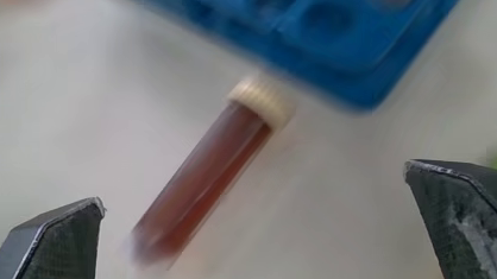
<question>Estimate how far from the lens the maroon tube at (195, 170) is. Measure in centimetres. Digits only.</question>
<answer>23.9</answer>
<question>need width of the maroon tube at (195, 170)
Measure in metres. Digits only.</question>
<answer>0.027</answer>
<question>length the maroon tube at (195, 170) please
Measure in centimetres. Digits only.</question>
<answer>12.5</answer>
